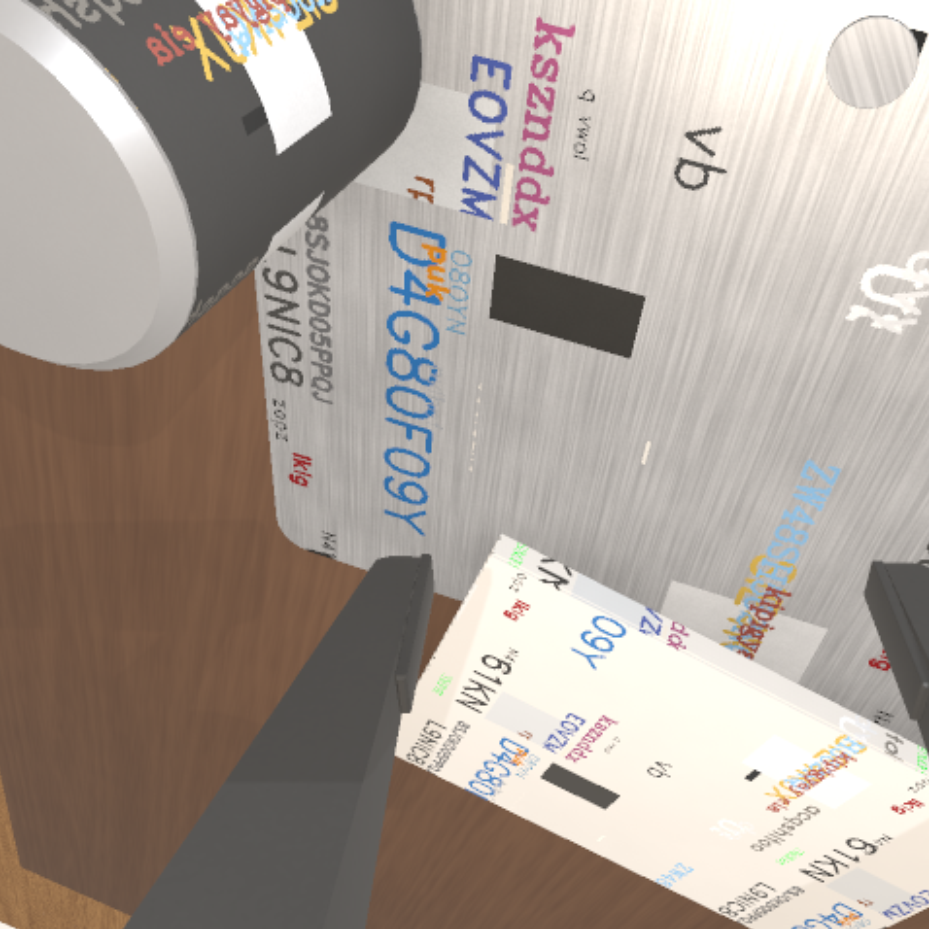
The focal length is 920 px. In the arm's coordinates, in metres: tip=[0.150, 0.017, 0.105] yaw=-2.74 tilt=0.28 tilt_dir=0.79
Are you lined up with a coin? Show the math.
Coin: at (871, 61)
Spot straight below the gripper: (773, 138)
Offset right in the picture ≈ 0.018 m
Offset up in the picture ≈ 0.020 m
Picture right, in the arm's axes = (cos(yaw), sin(yaw)) = (cos(-2.74), sin(-2.74)) = (-0.920, -0.391)
Picture up, in the arm's axes = (-sin(yaw), cos(yaw)) = (0.391, -0.920)
Move = offset right × picture right + offset up × picture up = 0.018 × (-0.920, -0.391) + 0.020 × (0.391, -0.920) = (-0.009, -0.025) m
Goal = tip + move = (0.150, 0.017) + (-0.009, -0.025) = (0.141, -0.008) m
Distance to move = √((-0.009)² + (-0.025)²) = 0.027 m
Lined up (within 0.02 m)? 0.027 ≥ 0.02, so no
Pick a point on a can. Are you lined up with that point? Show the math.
Can: at (148, 154)
Spot straight below the gripper: (773, 138)
Offset right in the picture ≈ -0.092 m
Offset up in the picture ≈ 0.027 m
Picture right, in the arm's axes = (cos(yaw), sin(yaw)) = (cos(-2.74), sin(-2.74)) = (-0.920, -0.391)
Picture up, in the arm's axes = (-sin(yaw), cos(yaw)) = (0.391, -0.920)
Move = offset right × picture right + offset up × picture up = -0.092 × (-0.920, -0.391) + 0.027 × (0.391, -0.920) = (0.095, 0.011) m
Goal = tip + move = (0.150, 0.017) + (0.095, 0.011) = (0.245, 0.028) m
Distance to move = √(0.095² + 0.011²) = 0.096 m
Lined up (within 0.02 m)? 0.096 ≥ 0.02, so no
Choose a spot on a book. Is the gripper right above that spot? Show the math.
Book: at (677, 756)
Spot straight below the gripper: (773, 138)
Offset right in the picture ≈ 0.001 m
Offset up in the picture ≈ -0.253 m
Picture right, in the arm's axes = (cos(yaw), sin(yaw)) = (cos(-2.74), sin(-2.74)) = (-0.920, -0.391)
Picture up, in the arm's axes = (-sin(yaw), cos(yaw)) = (0.391, -0.920)
Move = offset right × picture right + offset up × picture up = 0.001 × (-0.920, -0.391) + (-0.253) × (0.391, -0.920) = (-0.100, 0.232) m
Goal = tip + move = (0.150, 0.017) + (-0.100, 0.232) = (0.050, 0.249) m
Distance to move = √((-0.100)² + 0.232²) = 0.253 m
Lined up (within 0.02 m)? 0.253 ≥ 0.02, so no
